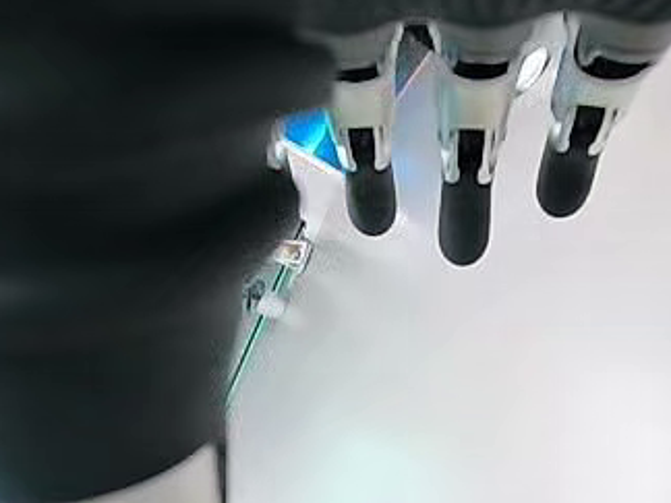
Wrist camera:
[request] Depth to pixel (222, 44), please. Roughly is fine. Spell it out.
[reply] Six centimetres.
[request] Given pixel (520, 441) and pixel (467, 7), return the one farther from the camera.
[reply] Pixel (520, 441).
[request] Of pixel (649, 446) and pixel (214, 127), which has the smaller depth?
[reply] Pixel (214, 127).
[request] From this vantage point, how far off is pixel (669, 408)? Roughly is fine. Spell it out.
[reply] One hundred two centimetres.
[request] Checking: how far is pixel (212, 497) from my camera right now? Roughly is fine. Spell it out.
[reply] Eight centimetres.
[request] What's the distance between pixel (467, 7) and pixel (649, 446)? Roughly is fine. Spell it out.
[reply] One hundred twelve centimetres.
